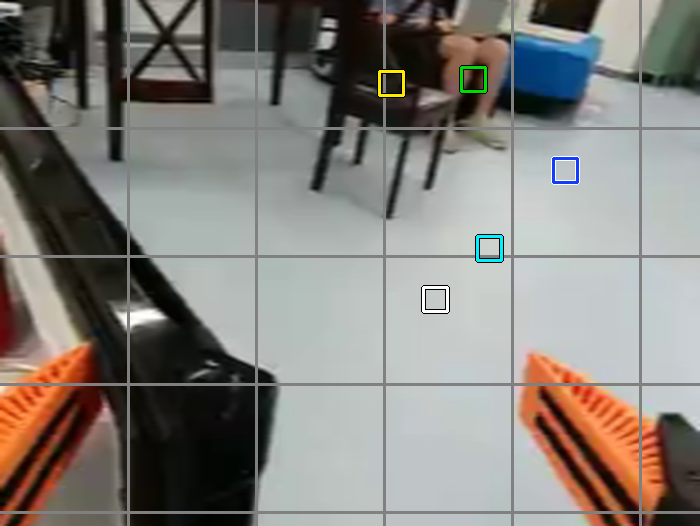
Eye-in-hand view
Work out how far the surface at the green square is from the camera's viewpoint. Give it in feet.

10.9 feet

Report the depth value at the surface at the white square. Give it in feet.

5.7 feet

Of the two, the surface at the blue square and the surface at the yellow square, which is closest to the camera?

The surface at the yellow square

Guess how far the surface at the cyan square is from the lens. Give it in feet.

7.0 feet

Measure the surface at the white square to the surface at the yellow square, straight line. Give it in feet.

2.9 feet

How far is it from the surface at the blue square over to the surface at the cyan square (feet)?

4.4 feet

